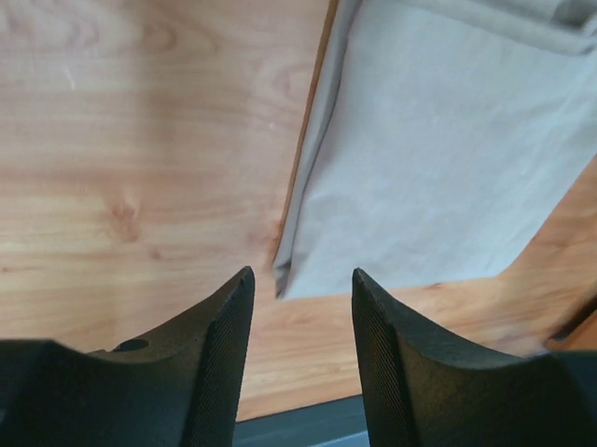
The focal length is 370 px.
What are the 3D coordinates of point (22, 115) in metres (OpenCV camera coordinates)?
(-0.119, -0.047, 0.152)

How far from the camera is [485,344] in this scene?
19.98 inches

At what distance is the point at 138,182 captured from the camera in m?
0.19

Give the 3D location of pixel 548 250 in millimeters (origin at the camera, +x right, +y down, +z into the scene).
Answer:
(261, 27, 386)

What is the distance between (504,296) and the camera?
425 millimetres

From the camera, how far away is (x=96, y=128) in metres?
0.16

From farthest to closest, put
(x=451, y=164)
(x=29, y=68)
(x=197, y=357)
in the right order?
(x=451, y=164) > (x=29, y=68) > (x=197, y=357)

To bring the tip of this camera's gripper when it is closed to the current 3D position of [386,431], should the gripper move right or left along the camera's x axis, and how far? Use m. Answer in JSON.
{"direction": "right", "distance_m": 0.020}

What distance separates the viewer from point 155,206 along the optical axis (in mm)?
200

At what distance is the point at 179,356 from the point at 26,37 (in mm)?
146

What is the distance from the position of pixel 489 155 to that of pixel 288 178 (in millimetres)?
150

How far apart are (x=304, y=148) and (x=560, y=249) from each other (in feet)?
1.13

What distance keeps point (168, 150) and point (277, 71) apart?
0.219 feet

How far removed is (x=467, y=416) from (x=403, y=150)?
0.20m

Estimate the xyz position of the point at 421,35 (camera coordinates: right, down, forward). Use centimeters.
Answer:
(6.0, -9.8, 18.6)

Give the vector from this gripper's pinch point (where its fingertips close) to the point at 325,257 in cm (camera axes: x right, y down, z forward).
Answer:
(1.6, 0.3, 12.1)

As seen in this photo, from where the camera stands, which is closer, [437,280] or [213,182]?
[213,182]

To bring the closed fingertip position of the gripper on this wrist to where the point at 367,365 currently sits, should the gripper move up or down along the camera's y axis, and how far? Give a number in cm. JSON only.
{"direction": "down", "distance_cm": 2.1}

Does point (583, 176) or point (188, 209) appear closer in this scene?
point (188, 209)

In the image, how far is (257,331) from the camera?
0.31 metres

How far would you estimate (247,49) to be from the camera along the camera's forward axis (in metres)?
0.16

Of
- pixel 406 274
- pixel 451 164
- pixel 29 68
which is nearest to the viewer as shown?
pixel 29 68

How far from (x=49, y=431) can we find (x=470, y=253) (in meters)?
0.34

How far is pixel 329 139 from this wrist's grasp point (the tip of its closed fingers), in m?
0.09

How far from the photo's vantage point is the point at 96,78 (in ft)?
0.50

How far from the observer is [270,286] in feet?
0.91

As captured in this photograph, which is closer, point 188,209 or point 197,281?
point 188,209
